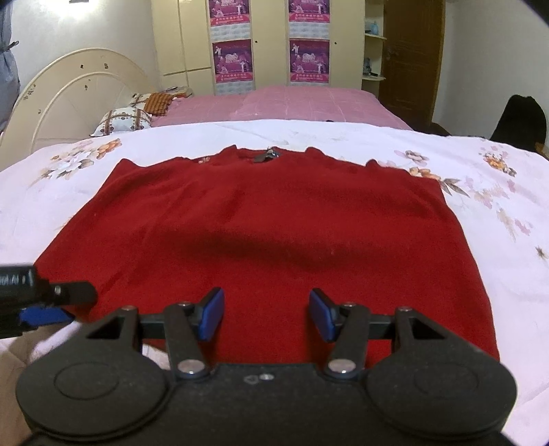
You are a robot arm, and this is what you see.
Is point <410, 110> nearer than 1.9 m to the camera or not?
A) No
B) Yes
A
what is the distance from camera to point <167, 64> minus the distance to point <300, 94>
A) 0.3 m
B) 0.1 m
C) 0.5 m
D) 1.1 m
C
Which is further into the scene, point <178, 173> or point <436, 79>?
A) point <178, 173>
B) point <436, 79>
B
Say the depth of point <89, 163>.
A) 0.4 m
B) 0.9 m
A
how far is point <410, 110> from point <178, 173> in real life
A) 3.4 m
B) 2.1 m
A
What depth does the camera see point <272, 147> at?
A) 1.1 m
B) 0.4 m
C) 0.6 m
B
